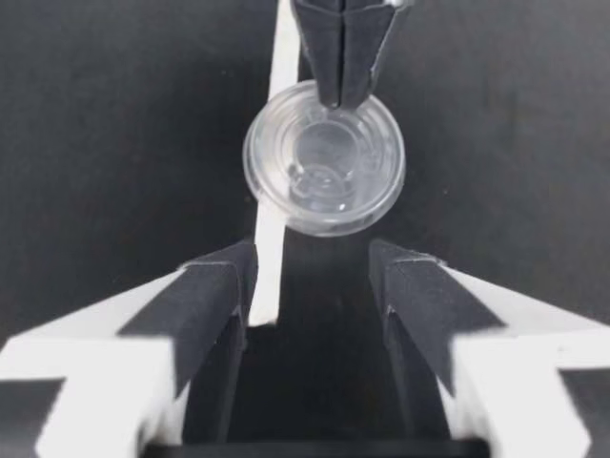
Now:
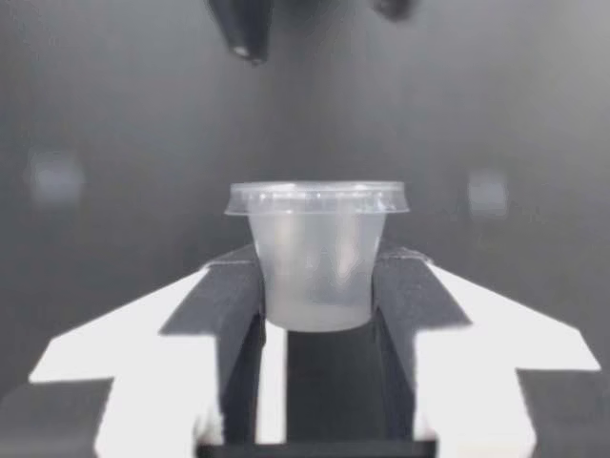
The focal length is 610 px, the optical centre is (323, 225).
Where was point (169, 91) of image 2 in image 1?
out of view
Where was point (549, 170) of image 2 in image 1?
out of view
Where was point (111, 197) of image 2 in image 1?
out of view
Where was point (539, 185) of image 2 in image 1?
out of view
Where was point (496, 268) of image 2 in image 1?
[564, 41]
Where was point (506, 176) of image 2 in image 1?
out of view
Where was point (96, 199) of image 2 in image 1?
out of view
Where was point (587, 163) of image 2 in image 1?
out of view
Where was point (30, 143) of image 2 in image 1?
out of view
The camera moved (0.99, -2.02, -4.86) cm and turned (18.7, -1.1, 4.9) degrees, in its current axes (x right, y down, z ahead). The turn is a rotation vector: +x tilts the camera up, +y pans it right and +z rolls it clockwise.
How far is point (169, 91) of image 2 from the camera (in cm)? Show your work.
In image 1: out of view, so can't triangulate
Depth ≈ 33.0 cm
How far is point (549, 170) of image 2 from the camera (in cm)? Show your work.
In image 1: out of view, so can't triangulate
Depth ≈ 31.2 cm
